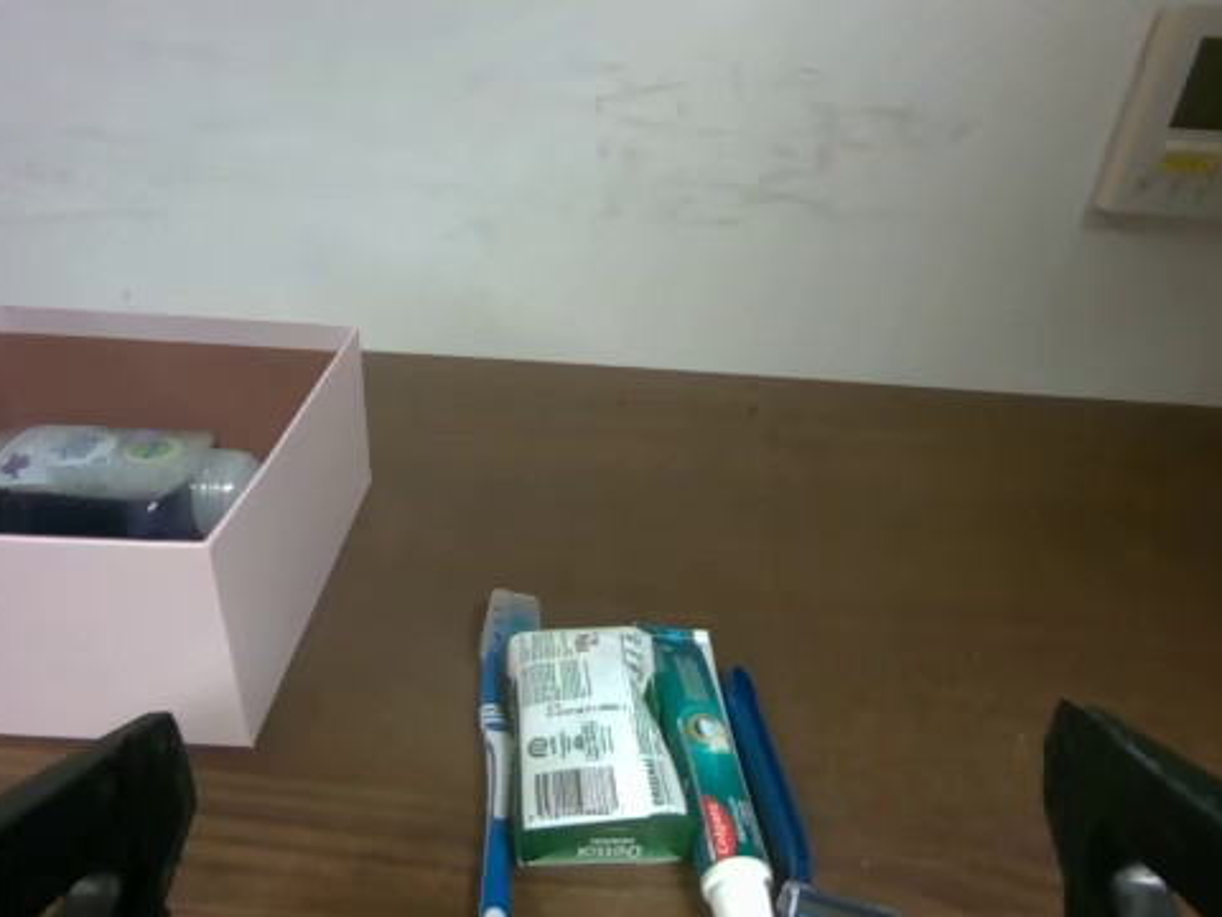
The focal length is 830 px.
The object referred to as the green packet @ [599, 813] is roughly 3 inches long.
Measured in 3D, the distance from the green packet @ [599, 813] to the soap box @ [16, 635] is 8 inches.
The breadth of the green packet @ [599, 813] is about 2 inches.
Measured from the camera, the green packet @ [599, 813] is 10 inches away.
